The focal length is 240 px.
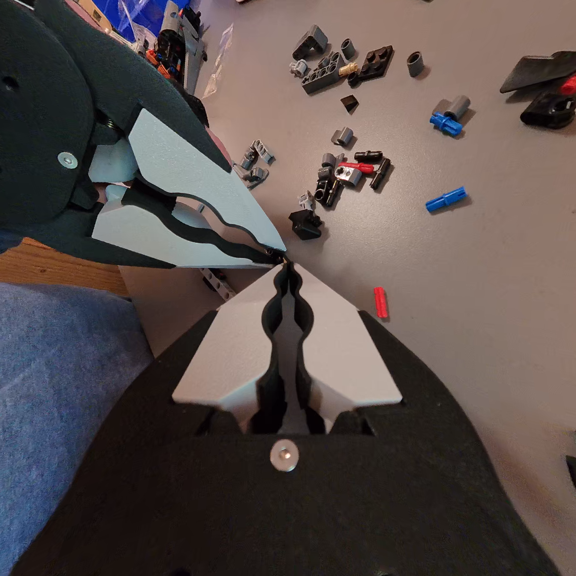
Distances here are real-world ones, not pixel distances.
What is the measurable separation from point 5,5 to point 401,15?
0.19 metres

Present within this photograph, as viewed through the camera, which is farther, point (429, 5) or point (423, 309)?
point (429, 5)

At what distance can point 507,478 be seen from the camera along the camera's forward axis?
0.09 meters

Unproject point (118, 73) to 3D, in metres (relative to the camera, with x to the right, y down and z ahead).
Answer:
(-0.061, -0.077, 0.087)

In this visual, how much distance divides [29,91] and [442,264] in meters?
0.17

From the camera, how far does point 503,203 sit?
0.332 feet

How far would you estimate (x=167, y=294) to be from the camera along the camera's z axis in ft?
0.89

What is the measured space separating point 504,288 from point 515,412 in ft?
0.15

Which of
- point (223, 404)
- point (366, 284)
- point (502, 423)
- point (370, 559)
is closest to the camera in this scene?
point (370, 559)

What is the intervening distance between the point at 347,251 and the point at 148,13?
1.911 feet

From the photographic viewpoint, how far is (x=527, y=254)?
0.308 feet

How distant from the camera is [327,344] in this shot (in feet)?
0.26

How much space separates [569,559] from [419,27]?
243mm

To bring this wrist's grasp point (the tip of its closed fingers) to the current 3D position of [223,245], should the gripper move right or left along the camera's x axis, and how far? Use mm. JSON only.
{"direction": "left", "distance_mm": 40}

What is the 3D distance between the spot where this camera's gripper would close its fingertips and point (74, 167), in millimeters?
108

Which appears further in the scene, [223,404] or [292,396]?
[292,396]

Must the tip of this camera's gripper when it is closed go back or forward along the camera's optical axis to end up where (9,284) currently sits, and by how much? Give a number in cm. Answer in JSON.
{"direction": "forward", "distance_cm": 6.0}

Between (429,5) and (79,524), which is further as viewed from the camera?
(429,5)

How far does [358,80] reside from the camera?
159 mm

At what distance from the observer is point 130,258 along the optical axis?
12.8 centimetres

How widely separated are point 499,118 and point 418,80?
5.3 cm

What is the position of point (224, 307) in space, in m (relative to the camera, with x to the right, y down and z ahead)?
(-0.025, 0.008, 0.096)

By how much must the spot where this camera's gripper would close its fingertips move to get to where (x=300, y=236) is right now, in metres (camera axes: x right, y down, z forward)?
(0.008, -0.019, 0.007)

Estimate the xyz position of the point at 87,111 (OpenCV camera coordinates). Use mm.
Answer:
(-72, -64, 87)

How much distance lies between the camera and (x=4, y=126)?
3.27 inches

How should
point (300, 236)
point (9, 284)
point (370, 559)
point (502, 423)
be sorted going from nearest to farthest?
point (370, 559), point (502, 423), point (300, 236), point (9, 284)

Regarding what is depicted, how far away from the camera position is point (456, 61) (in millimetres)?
123
